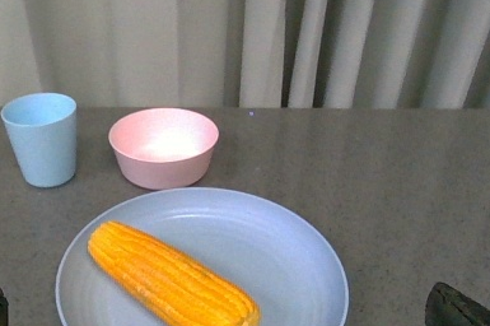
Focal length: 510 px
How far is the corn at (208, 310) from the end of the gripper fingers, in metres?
Estimated at 0.258 m.
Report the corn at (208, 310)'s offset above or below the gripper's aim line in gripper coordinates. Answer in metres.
Shift 0.180 m down.
